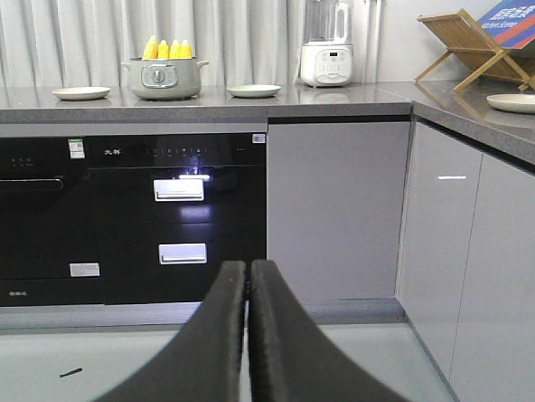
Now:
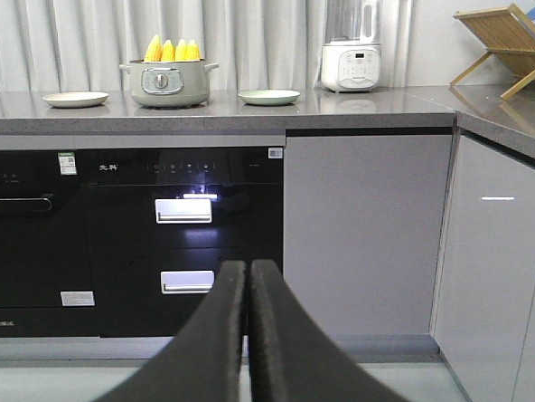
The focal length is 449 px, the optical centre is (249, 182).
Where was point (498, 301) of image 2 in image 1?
[443, 258]
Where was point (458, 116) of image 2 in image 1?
[414, 105]
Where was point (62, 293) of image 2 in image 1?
[71, 265]
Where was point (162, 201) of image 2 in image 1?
[160, 181]
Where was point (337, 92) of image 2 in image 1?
[314, 87]
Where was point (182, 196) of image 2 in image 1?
[177, 177]
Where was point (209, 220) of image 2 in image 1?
[201, 198]
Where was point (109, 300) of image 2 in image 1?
[113, 270]
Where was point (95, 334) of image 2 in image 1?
[100, 302]
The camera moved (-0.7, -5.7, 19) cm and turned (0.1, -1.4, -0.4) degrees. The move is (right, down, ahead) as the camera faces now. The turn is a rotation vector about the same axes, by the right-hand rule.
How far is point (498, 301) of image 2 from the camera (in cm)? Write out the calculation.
Same point in image 1: (443, 258)
Lens distortion: small
Corrected for the turn = (443, 258) rotated by (-0.1, 1.4, 0.4) degrees = (456, 261)
Disparity in x = 456 - 498 = -42 px
Pixels from centre = 456 - 249 = 207 px
Depth = (focal length * move right - pixels from centre * move ahead) / disparity = (449 * (-0.7) - 207 * 19) / (-42) = (-314.3 - 3933) / (-42) = -4247.3 / (-42) = 101.1 cm
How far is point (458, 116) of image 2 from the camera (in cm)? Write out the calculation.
Same point in image 1: (414, 105)
Lens distortion: small
Corrected for the turn = (414, 105) rotated by (-0.1, 1.4, 0.4) degrees = (427, 106)
Disparity in x = 427 - 458 = -31 px
Pixels from centre = 427 - 249 = 178 px
Depth = (focal length * move right - pixels from centre * move ahead) / disparity = (449 * (-0.7) - 178 * 19) / (-31) = (-314.3 - 3382) / (-31) = -3696.3 / (-31) = 119.2 cm
